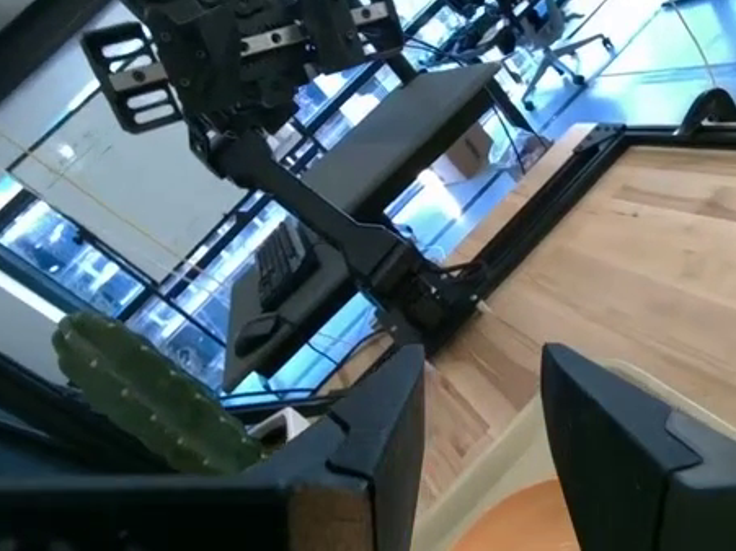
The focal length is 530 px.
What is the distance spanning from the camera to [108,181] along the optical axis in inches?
128.93

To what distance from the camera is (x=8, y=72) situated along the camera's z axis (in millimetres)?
3123

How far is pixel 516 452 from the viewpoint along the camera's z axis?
0.479m

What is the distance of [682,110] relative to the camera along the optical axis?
2.330m

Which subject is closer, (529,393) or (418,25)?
(529,393)

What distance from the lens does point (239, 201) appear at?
3457mm

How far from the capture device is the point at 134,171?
3285 millimetres

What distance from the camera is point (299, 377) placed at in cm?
97.6

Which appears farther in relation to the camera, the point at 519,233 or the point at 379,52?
the point at 519,233

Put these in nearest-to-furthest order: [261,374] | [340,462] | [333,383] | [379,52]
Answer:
1. [340,462]
2. [379,52]
3. [333,383]
4. [261,374]

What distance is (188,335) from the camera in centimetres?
361.2

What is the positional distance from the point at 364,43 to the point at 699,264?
1.215ft

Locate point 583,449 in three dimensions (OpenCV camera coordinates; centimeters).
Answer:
(3.4, 2.7, 8.0)

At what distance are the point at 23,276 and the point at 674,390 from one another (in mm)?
3804

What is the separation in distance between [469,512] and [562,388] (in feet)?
1.445

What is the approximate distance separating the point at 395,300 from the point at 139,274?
313.6 cm

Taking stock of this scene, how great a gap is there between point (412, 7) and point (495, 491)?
3361 millimetres

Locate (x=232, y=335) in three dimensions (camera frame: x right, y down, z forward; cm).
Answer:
(-28.4, 12.7, 118.0)

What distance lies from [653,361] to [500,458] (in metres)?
0.166

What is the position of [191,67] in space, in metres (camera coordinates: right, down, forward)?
(-0.101, -0.121, 0.322)

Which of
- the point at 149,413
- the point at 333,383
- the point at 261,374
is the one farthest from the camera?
the point at 261,374

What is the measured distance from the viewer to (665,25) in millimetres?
3063

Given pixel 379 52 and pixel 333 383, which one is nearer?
pixel 379 52
